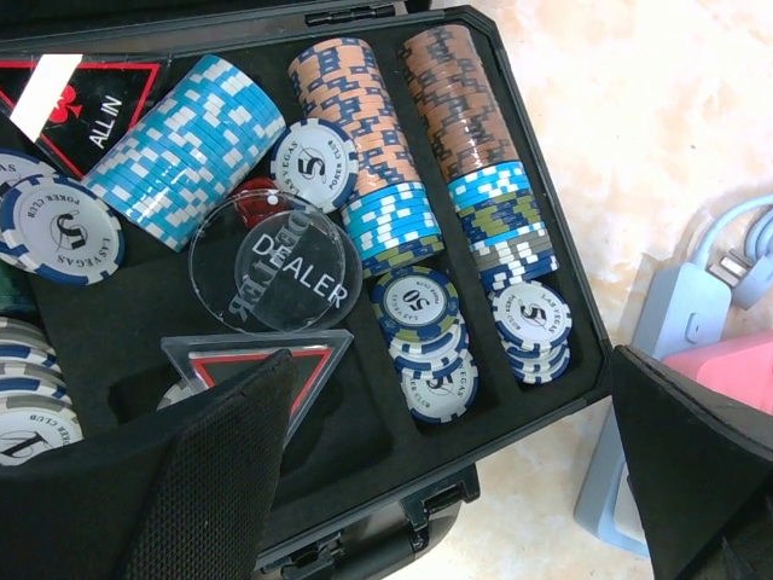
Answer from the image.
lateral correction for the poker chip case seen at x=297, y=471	Left.
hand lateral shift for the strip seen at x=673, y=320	5.2 in right.
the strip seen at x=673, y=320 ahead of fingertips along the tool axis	4.3 in.
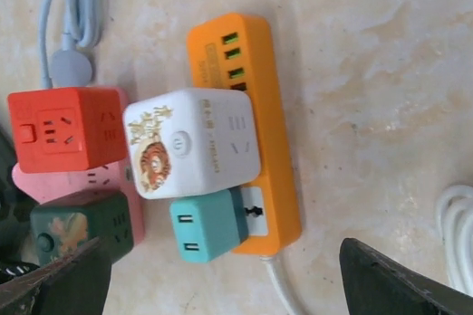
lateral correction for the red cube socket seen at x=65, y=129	Left.
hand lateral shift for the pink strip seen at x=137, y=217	3.5 in left.
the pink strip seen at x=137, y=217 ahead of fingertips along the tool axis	5.3 in.
